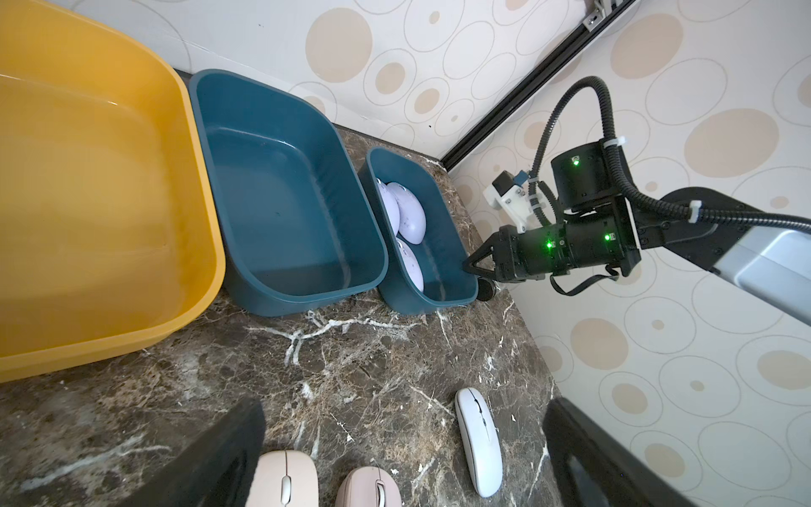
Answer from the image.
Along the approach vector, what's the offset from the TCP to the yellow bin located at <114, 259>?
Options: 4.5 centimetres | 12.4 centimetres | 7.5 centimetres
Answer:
12.4 centimetres
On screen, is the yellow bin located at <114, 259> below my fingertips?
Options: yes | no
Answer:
no
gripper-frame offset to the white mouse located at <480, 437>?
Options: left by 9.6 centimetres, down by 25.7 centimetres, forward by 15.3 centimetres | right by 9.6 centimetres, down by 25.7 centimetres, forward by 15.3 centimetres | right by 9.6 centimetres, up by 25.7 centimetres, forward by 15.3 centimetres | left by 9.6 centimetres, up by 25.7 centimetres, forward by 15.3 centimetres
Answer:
right by 9.6 centimetres, down by 25.7 centimetres, forward by 15.3 centimetres
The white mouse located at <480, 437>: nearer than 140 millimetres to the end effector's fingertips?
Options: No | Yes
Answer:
No
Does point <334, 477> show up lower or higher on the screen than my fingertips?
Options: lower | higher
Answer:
lower
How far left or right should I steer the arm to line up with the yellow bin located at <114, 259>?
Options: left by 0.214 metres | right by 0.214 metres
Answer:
left by 0.214 metres
